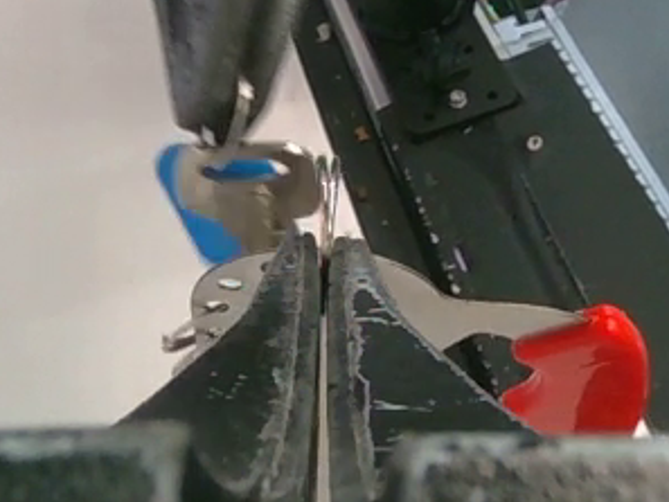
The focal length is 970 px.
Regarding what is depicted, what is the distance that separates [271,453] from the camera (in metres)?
0.075

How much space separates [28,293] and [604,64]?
367mm

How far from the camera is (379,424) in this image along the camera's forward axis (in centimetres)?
8.2

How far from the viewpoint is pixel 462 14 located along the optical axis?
1.969 ft

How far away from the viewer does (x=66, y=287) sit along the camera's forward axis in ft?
1.845

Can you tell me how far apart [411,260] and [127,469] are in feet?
1.675

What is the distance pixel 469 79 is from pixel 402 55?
48mm

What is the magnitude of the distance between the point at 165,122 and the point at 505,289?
24.6 cm

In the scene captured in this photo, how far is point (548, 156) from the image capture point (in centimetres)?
54.8

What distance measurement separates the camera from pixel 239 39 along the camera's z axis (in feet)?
0.500

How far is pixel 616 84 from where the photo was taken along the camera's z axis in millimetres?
567

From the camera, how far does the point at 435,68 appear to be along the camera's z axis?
1.925 ft

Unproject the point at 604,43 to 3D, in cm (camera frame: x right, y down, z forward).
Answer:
(16.6, -12.8, 58.5)

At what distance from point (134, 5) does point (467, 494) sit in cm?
68.6

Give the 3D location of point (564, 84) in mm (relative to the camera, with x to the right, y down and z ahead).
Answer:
(137, -100, 572)

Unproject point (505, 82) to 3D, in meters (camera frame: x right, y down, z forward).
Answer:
(0.103, -0.102, 0.575)

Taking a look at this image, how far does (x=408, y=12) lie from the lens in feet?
1.905

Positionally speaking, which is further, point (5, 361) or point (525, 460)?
point (5, 361)

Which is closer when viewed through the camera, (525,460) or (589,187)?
(525,460)

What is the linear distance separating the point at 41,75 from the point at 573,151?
0.359 metres
